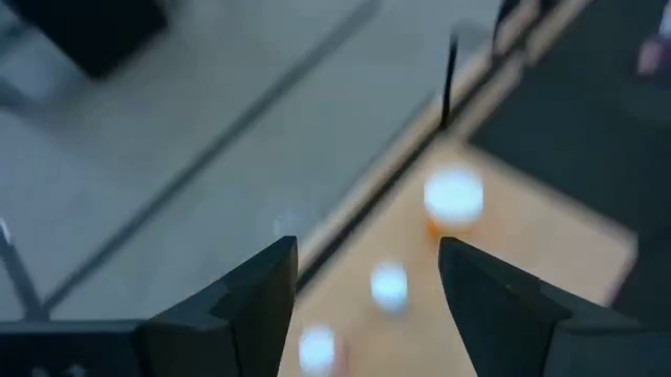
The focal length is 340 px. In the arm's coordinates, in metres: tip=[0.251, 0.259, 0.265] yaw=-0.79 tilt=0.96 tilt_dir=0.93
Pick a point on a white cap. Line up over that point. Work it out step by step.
White cap: pixel (453, 187)
Where the gripper would land: (405, 353)
Gap right in the picture: about 0.053 m
Gap up in the picture: about 0.106 m
Picture right, in the arm's axes = (cos(yaw), sin(yaw)) = (cos(-0.79), sin(-0.79)) = (0.704, -0.710)
Picture up, in the arm's axes = (-sin(yaw), cos(yaw)) = (0.710, 0.704)
Move = gap right * picture right + gap up * picture up = 0.053 * (0.704, -0.710) + 0.106 * (0.710, 0.704) = (0.113, 0.037) m
Goal = tip + move = (0.251, 0.259) + (0.113, 0.037) = (0.364, 0.296) m
Distance to move = sqrt(0.113^2 + 0.037^2) = 0.119 m
Lined up to begin with (within 0.02 m)? 0.119 >= 0.02, so no
